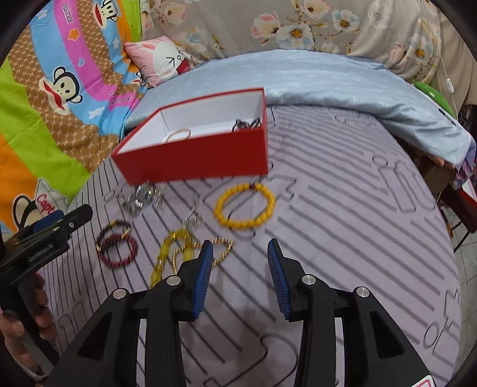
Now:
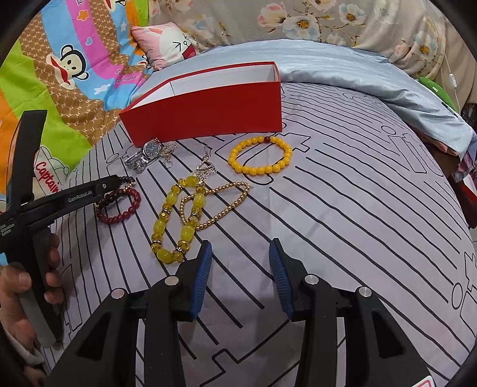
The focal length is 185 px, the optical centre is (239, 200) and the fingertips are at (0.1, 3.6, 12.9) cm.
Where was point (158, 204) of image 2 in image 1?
[154, 254]
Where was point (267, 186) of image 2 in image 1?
[249, 241]
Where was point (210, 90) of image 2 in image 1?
[198, 139]
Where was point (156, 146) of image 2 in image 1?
[148, 191]
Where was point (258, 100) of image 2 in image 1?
[242, 147]
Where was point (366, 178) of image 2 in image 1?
[348, 228]
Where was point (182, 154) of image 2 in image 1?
[172, 200]
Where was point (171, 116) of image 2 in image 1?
[160, 162]
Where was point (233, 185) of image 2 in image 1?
[218, 240]
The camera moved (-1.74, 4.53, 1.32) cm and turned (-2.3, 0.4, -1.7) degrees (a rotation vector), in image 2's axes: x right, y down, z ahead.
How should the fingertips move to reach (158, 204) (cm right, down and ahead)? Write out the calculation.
Match in image 1: (154, 254)
Lens distortion: too large to triangulate
Depth by eye ~ 17.1 cm
Right of the camera ~ -8.0 cm
Down from the camera ~ 0.4 cm
From the fingertips = (right, down, depth) - fingertips = (-8.0, 0.4, 17.1) - (0.1, 3.6, 12.9) = (-8.1, -3.2, 4.2) cm
Between the fingers? no
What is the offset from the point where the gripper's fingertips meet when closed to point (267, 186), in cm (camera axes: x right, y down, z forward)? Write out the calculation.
Match in image 1: (249, 241)
Lens distortion: small
Corrected for the turn = (249, 241) rotated by (2.3, -0.4, 1.7) degrees = (247, 234)
Disparity in y = 234 - 186 = 48 px
Pixels from centre = 234 - 200 = 34 px
Depth = (focal length * move down - pixels from centre * move ahead) / disparity = (185 * 4.53 - 34 * 1.32) / 48 = (838.05 - 44.88) / 48 = 793.17 / 48 = 16.5 cm
Right of the camera = (x - centre x) * depth / focal length = (267 - 239) * 16.5 / 185 = 2.5 cm
Down from the camera = (y - centre y) * depth / focal length = (186 - 200) * 16.5 / 185 = -1.2 cm
From the fingertips = (right, down, depth) - fingertips = (2.5, -1.2, 16.5) - (0.1, 3.6, 12.9) = (2.4, -4.8, 3.6) cm
Between the fingers? no
